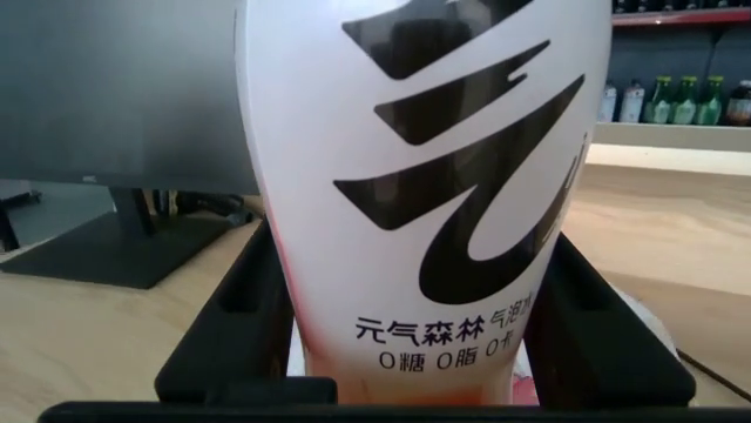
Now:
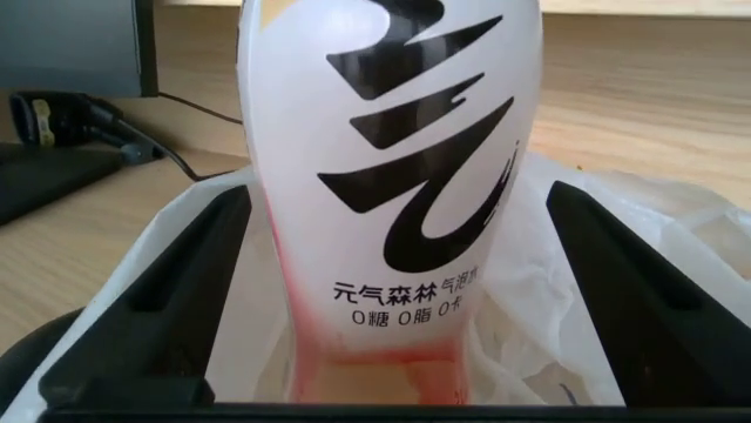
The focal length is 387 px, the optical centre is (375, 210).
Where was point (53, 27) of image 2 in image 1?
[215, 158]
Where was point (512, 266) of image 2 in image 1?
hidden
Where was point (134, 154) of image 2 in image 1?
[234, 221]
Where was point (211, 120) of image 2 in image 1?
hidden
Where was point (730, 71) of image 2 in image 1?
[619, 170]
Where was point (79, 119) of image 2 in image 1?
[195, 196]
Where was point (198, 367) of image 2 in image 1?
on the gripper
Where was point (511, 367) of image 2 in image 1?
hidden
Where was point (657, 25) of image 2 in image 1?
hidden
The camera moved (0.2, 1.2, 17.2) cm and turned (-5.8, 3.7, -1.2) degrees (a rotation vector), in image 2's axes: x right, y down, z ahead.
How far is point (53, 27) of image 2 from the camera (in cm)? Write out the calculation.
In image 1: (215, 158)
Lens distortion: small
Without the rotation = (215, 158) rotated by (5.8, -3.7, 1.2) degrees = (183, 111)
Shift in x = 183 - 53 = 130 px
Pixels from centre = 183 - 375 = -192 px
Depth = (focal length * move right - pixels from centre * move ahead) / shift = (387 * 0.2 - (-192) * 17.2) / 130 = (77.4 - (-3302.4)) / 130 = 3379.8 / 130 = 26.0 cm
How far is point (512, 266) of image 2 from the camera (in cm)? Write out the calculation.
In image 1: hidden, so can't triangulate
Depth by eye: about 18.8 cm
